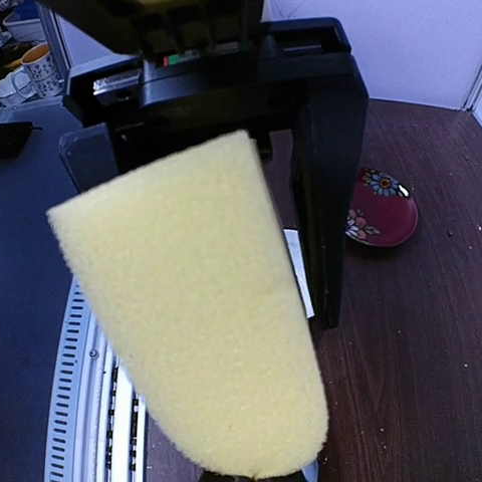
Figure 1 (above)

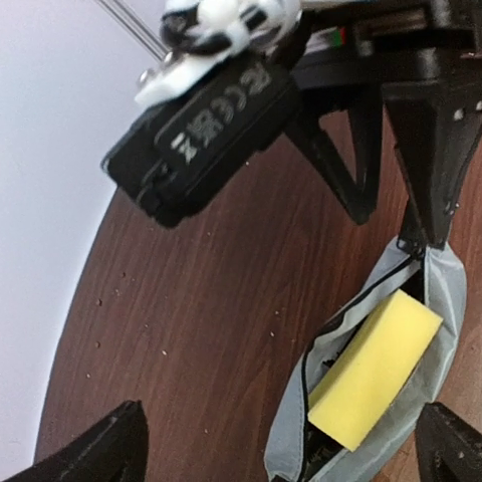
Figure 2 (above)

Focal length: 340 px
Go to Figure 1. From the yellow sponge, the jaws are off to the right as seen in the photo.
